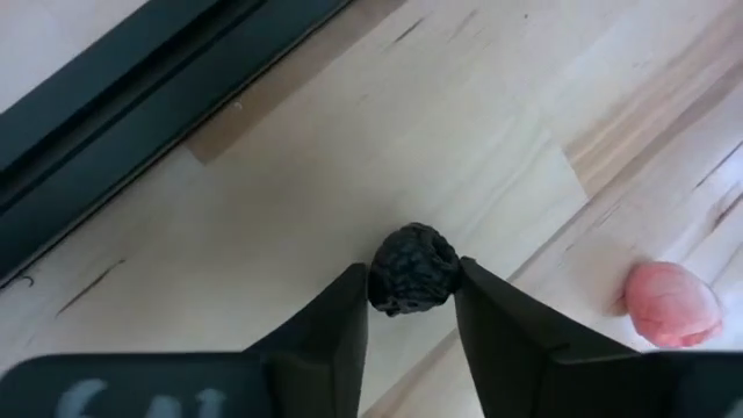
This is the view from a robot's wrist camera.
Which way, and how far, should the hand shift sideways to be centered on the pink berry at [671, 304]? Right by 87 millimetres
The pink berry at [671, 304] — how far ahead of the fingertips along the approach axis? About 8 millimetres
